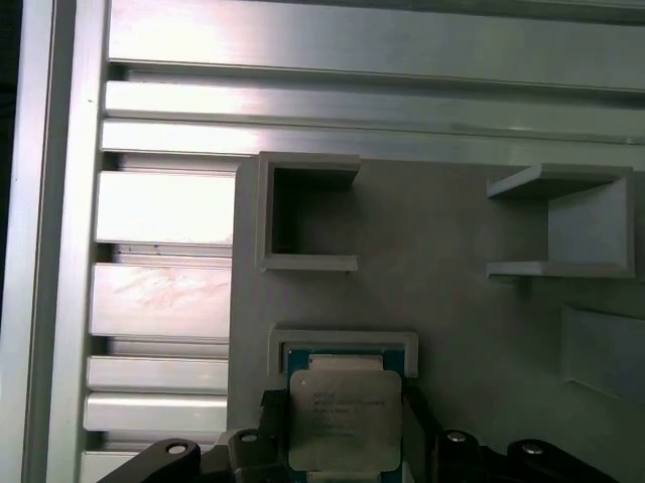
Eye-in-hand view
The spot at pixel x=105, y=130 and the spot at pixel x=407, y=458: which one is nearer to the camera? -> the spot at pixel x=407, y=458
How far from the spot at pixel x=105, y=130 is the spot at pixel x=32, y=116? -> 3.1 cm
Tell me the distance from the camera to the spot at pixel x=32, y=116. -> 17.0 cm
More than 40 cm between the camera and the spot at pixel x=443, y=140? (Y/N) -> N
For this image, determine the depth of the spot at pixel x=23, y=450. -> 16.6 cm
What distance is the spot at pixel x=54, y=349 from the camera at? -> 16.8 cm
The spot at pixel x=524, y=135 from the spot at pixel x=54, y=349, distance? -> 22.7 cm
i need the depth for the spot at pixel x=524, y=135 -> 18.1 cm
